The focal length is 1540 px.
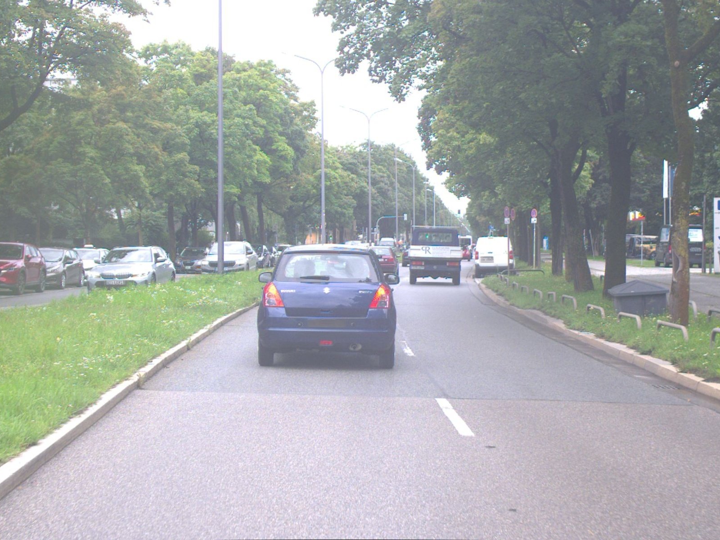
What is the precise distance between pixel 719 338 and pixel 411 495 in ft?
45.7

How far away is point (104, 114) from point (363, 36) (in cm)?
3095

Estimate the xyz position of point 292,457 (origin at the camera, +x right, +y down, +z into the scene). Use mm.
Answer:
(-497, 1370, 11316)

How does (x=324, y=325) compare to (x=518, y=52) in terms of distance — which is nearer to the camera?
(x=324, y=325)

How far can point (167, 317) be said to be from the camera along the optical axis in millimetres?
25022

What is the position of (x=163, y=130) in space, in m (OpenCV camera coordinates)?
(-9.06, -6.39, 70.96)

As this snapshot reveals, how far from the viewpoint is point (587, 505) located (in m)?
9.30

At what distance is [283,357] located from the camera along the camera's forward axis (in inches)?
702

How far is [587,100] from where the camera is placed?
97.0ft

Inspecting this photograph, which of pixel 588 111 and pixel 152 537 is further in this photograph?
pixel 588 111

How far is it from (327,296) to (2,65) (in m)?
33.6

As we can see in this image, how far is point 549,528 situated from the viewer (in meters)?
8.65

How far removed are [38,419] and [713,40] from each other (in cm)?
1898

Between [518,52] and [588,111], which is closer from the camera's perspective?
[588,111]

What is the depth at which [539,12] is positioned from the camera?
34320 millimetres

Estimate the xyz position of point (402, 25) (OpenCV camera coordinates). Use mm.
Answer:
(1065, -6032, 38281)

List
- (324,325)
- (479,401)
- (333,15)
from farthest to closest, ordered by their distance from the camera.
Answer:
(333,15) > (324,325) > (479,401)

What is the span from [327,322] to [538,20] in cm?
1396

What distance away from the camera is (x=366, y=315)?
17.7 m

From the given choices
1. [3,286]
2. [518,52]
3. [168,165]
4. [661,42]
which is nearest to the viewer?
[661,42]

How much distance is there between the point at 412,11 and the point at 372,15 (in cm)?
153

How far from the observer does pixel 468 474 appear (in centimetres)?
1059

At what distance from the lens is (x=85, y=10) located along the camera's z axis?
174 ft
